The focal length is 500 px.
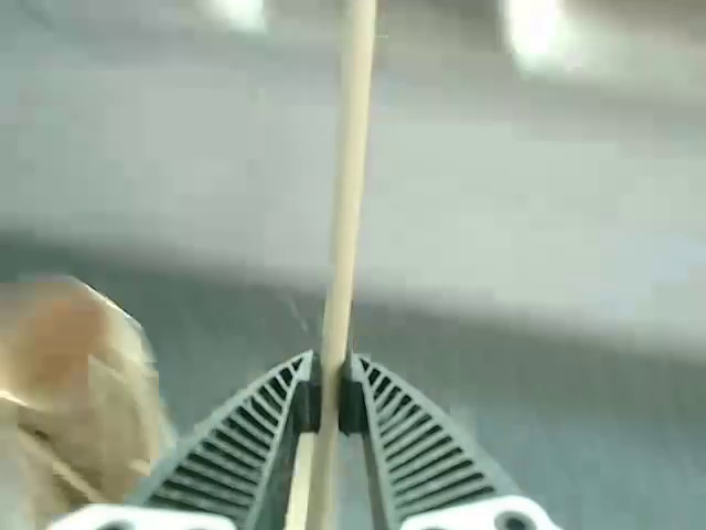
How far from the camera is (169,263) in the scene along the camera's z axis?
1.883 feet

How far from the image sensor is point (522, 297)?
0.537 metres

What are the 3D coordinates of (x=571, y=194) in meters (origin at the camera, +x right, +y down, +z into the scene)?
(0.182, -0.063, 0.442)

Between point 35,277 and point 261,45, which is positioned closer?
point 261,45

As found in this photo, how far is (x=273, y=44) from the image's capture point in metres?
0.377

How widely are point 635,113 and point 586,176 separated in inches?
2.46

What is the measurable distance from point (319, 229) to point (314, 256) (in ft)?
0.132

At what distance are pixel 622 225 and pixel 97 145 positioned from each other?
0.500 meters

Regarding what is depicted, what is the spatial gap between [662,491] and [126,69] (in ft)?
1.855

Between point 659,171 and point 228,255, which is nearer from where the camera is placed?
point 659,171

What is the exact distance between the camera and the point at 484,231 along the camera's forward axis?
1.588 ft

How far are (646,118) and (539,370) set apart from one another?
246 mm

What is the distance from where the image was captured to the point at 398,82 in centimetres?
38.8

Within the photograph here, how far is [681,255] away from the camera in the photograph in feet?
1.543

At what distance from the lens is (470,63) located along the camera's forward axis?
1.209 feet

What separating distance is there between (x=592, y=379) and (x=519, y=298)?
107 millimetres

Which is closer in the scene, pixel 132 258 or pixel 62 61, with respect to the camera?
pixel 62 61

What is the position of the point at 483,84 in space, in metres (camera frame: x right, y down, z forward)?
(0.090, -0.138, 0.381)

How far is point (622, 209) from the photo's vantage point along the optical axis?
1.465 feet

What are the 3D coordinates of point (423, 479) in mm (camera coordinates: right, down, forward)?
(10, 37, 86)

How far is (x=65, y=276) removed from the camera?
0.554 meters
